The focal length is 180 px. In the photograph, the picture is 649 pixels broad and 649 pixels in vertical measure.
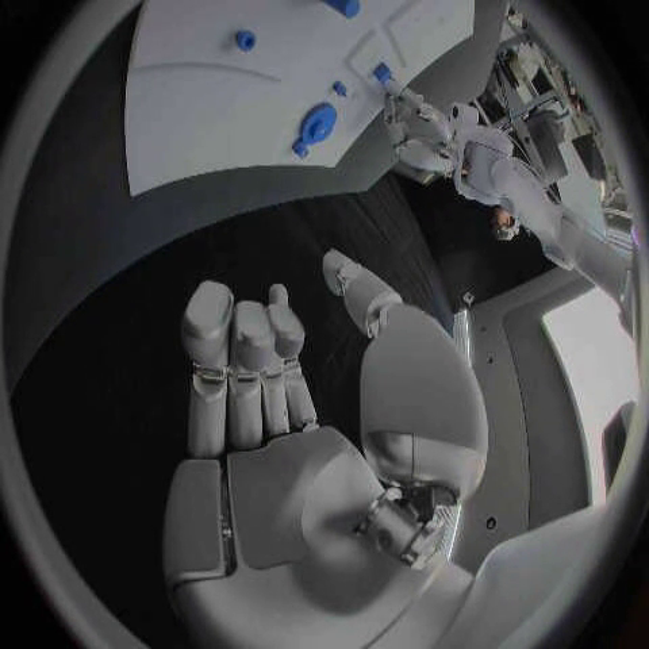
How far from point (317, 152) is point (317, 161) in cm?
3.0

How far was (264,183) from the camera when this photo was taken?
0.901 ft

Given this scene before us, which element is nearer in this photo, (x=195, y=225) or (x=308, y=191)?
(x=195, y=225)

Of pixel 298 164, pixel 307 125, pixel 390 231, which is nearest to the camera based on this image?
pixel 307 125

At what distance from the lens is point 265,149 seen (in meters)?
0.20

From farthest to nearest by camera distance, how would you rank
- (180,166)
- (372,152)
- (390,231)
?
1. (390,231)
2. (372,152)
3. (180,166)

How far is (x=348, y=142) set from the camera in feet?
1.01

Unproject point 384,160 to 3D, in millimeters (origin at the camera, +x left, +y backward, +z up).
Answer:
(-232, -524, 462)

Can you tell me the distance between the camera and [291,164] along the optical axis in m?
0.27

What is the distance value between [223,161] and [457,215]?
130.72 inches

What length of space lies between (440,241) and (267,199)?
3.19 meters

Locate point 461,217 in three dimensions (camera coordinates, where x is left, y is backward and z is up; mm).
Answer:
(-2260, -2191, 1354)

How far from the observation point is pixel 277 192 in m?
0.33

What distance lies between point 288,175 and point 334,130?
10.8 cm

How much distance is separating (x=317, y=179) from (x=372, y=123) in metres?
0.17

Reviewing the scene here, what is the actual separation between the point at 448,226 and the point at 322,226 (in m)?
2.66

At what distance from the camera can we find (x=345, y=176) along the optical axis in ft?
1.56

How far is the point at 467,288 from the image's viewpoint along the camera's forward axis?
258.3cm

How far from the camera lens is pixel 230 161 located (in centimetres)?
17.9

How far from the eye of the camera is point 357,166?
46.3 centimetres

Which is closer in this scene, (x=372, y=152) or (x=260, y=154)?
(x=260, y=154)

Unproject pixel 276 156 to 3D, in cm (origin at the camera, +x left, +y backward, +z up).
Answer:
(6.4, -22.9, 20.3)
